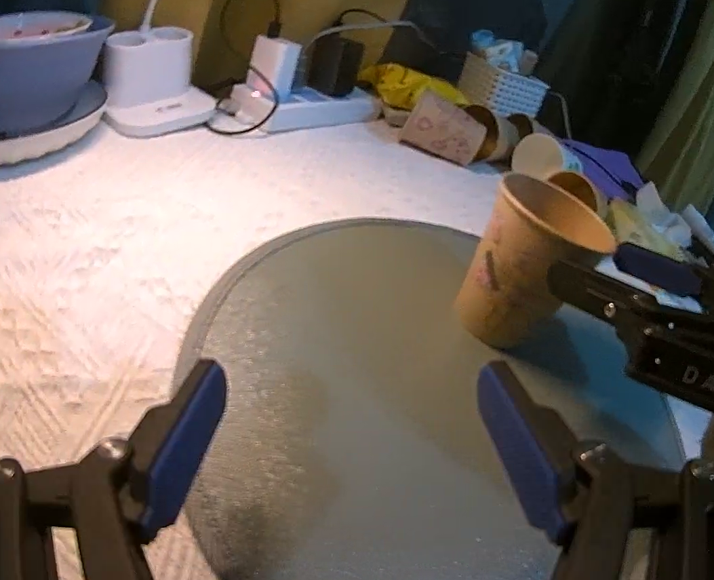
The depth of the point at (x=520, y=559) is 13.8cm.
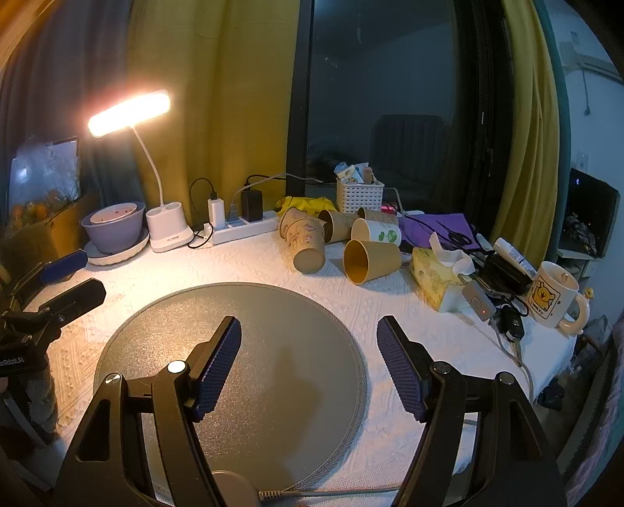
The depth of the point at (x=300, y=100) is 52.6cm.
